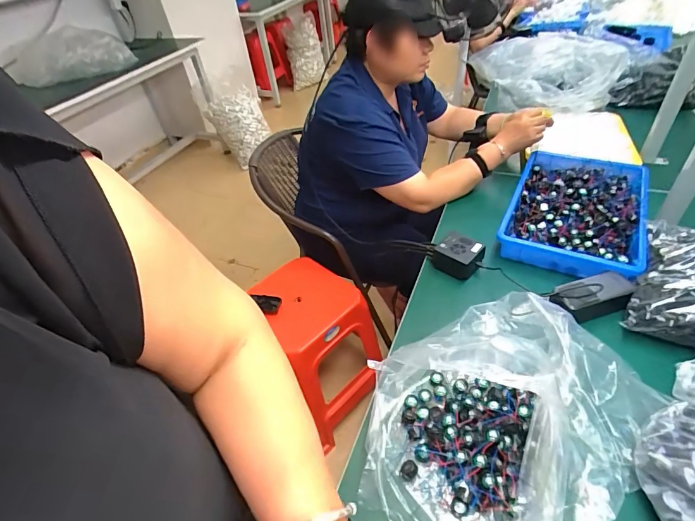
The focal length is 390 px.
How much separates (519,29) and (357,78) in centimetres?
190.9

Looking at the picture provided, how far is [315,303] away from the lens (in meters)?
1.112

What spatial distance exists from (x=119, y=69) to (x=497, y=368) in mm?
2447

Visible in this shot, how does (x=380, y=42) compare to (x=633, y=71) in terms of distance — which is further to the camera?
(x=633, y=71)

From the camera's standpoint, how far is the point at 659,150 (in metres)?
0.999

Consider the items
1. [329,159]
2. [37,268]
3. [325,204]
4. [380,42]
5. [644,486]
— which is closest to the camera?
[37,268]

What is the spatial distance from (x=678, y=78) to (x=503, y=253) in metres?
0.609

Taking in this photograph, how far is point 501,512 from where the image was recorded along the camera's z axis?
1.541 feet

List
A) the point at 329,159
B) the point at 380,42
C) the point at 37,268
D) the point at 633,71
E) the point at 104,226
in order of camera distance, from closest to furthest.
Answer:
the point at 37,268 → the point at 104,226 → the point at 380,42 → the point at 329,159 → the point at 633,71

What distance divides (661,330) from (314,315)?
2.496 ft

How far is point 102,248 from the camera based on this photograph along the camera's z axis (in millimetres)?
195

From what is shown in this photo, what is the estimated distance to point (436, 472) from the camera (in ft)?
1.672

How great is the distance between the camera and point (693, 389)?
386mm

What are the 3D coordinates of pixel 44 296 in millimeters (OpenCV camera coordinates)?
(-135, 16, 173)

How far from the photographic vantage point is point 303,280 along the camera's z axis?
1183mm

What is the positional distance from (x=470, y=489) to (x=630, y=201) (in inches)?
26.61

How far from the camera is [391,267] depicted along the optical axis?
115.9 cm

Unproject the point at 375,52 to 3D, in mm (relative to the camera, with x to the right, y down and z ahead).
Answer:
(67, -491, 917)

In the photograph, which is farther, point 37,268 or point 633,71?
point 633,71

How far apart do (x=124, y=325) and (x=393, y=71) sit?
3.192 ft

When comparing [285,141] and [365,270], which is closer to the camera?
[365,270]

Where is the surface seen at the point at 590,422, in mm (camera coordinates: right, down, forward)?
(334, 222, 534)

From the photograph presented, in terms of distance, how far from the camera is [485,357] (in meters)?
0.457
